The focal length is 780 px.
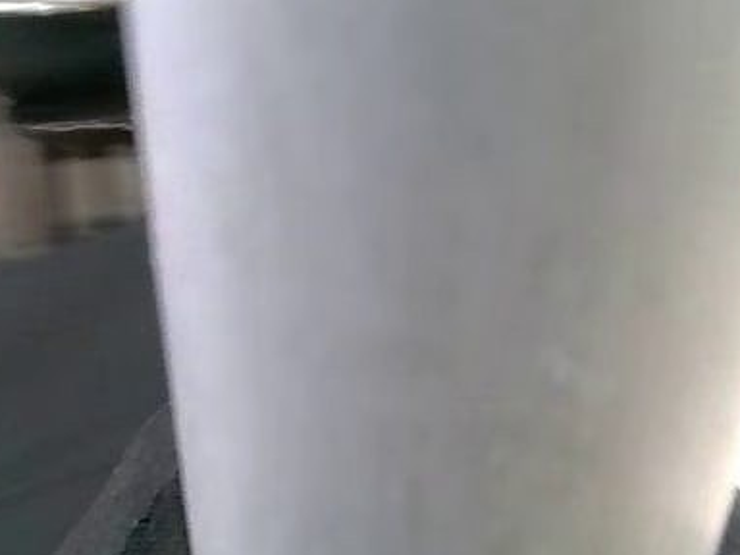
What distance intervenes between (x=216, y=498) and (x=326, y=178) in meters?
0.024

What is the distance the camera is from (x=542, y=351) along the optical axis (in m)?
0.052

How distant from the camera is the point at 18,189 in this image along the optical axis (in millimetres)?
906

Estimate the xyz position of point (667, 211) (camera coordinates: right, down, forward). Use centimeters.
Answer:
(1.9, -0.4, 5.1)

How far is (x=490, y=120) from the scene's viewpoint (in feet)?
0.154

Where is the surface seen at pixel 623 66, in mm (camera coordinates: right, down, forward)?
(15, -12, 47)

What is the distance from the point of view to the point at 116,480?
7.2 cm

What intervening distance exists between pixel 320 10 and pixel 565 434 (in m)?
0.033

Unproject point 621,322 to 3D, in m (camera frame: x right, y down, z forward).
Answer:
(0.017, 0.003, 0.053)

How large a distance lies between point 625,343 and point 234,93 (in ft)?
0.102

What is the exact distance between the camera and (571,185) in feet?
0.160

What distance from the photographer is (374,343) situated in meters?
0.051

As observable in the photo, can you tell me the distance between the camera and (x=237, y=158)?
5.0cm

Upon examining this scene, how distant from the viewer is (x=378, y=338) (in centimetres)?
5.1

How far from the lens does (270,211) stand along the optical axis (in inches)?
1.98

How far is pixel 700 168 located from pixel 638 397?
0.016 metres

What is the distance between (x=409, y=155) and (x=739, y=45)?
21mm

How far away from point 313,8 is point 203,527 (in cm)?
3.6
